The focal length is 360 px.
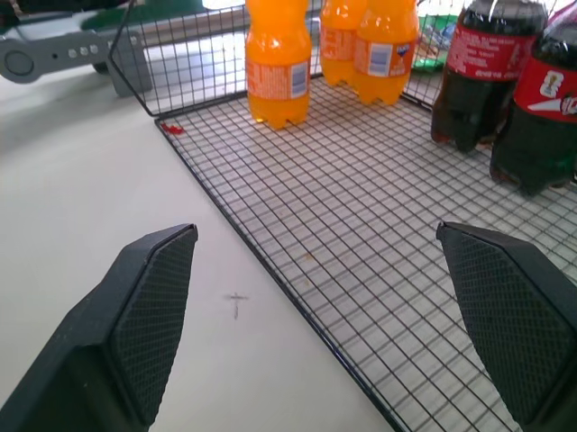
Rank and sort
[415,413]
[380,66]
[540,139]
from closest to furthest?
[415,413]
[540,139]
[380,66]

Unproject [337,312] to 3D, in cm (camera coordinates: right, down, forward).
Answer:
(3.1, 5.8, 21.0)

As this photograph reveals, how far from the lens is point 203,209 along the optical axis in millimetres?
279

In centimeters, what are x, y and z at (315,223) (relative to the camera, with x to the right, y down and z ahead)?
(2.4, 0.7, 26.7)

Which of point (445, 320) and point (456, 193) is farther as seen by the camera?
point (456, 193)

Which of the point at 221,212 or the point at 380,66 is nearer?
the point at 221,212

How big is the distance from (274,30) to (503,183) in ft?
0.775

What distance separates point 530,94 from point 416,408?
219 mm

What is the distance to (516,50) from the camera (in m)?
0.260

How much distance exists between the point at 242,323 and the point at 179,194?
133 millimetres

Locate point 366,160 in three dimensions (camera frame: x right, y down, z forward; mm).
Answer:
(76, -50, 329)

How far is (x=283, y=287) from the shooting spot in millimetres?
222

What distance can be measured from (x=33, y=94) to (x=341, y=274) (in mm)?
448

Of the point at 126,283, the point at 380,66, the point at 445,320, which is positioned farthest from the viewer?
the point at 380,66

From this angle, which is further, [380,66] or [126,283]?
[380,66]

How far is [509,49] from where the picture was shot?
260mm

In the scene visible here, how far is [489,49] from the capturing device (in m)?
0.265

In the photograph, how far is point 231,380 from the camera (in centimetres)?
18.0

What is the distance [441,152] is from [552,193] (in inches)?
3.75

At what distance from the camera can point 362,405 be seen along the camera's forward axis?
6.75 inches

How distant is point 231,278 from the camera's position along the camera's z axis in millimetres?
229

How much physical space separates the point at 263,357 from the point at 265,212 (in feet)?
0.381

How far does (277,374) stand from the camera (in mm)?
182
